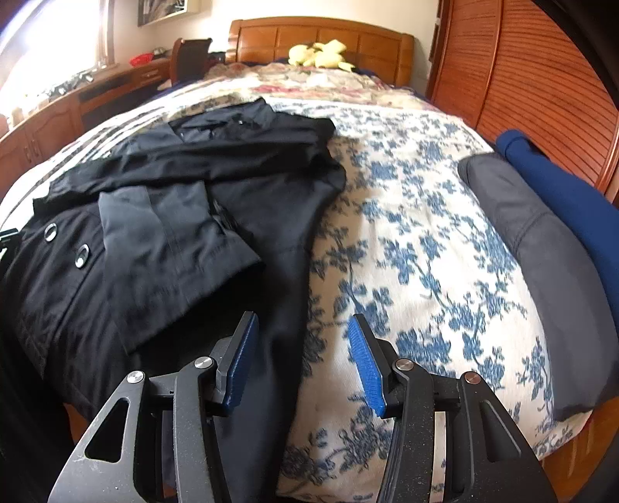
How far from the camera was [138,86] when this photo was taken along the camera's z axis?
1057 millimetres

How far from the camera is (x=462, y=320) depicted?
5.92 inches

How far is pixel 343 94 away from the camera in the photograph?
843 millimetres

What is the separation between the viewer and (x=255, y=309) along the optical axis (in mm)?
142

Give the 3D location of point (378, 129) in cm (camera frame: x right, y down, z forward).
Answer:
(17.6, -30.1, 48.6)

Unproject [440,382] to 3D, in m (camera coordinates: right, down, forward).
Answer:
(0.050, 0.046, 0.068)

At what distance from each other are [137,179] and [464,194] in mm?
464

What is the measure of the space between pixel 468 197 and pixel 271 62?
1710 millimetres

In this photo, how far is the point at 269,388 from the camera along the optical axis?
0.350 ft

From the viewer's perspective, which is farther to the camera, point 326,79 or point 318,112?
point 326,79

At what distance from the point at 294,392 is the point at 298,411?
12mm

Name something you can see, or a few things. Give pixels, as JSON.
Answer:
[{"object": "bright window", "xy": [47, 43]}]

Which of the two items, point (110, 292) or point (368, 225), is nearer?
point (110, 292)

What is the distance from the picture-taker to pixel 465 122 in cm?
79.0

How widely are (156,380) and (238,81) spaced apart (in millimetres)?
1421

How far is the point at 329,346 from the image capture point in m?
0.137

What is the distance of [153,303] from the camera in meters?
0.119

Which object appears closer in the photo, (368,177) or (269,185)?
(269,185)
